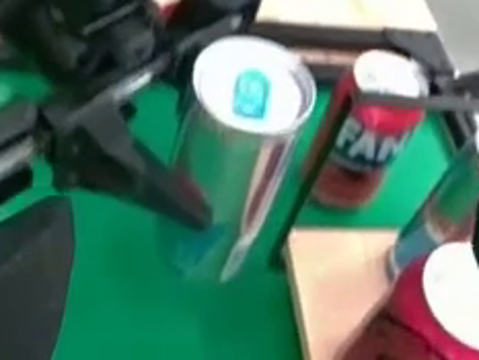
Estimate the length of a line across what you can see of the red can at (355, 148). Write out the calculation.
True size ≈ 12.7 cm
Edge pixels: (328, 204), (402, 55)
Apparent size = √((402 - 328)² + (204 - 55)²) = 166 px
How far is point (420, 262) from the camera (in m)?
0.321
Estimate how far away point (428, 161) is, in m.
0.594
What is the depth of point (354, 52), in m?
0.666
